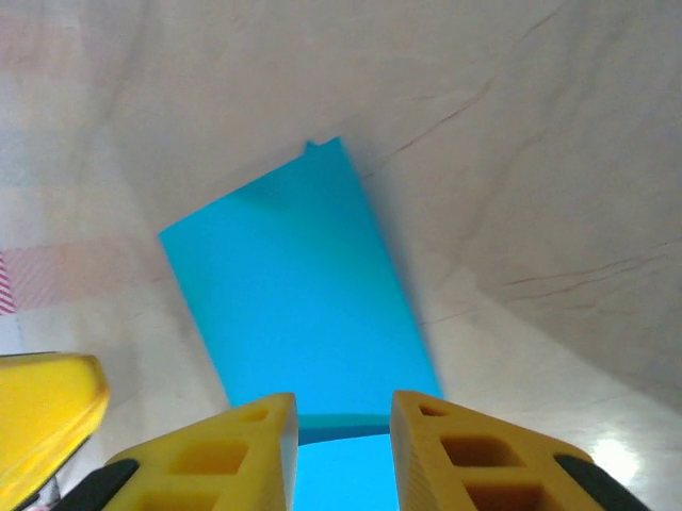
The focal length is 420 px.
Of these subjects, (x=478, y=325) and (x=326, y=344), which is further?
(x=326, y=344)

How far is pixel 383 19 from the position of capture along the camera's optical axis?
0.12m

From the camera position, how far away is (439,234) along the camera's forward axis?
0.12 m

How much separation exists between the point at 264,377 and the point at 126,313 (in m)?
0.16

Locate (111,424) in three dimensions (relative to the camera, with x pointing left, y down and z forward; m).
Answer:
(0.183, 0.136, 0.337)

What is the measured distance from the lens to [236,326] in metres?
0.17

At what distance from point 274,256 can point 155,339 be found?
0.14m

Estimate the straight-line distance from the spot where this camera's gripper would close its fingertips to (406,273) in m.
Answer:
0.05

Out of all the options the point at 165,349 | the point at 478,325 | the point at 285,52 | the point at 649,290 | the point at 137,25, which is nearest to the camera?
the point at 649,290

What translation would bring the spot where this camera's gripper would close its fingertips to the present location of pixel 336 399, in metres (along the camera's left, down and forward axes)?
(0.001, 0.017, 0.061)

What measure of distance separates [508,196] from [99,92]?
0.26 metres

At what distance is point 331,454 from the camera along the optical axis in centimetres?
15.9

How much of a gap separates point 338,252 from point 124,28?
185 millimetres

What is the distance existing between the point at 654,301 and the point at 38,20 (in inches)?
15.69

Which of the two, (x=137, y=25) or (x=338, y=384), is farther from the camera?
(x=137, y=25)

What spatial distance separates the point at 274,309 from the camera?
0.16 metres

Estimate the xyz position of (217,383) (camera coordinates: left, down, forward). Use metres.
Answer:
(0.062, 0.066, 0.218)

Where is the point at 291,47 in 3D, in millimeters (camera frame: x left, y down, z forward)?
(16, -75, 149)

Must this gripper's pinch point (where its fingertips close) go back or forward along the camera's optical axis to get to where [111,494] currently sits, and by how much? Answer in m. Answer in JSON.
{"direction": "back", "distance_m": 0.036}

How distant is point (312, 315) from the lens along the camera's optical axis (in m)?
0.15

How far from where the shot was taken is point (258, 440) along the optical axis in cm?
7.0

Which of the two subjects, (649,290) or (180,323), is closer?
(649,290)

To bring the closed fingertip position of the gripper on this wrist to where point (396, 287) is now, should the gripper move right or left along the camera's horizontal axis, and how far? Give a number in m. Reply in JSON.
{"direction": "right", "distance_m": 0.018}

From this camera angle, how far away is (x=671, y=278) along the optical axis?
8.9 cm

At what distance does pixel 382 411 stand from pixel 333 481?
4.1 centimetres

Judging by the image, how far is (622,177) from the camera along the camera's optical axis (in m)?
0.09

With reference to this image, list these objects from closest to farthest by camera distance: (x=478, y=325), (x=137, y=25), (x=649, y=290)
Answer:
(x=649, y=290) → (x=478, y=325) → (x=137, y=25)
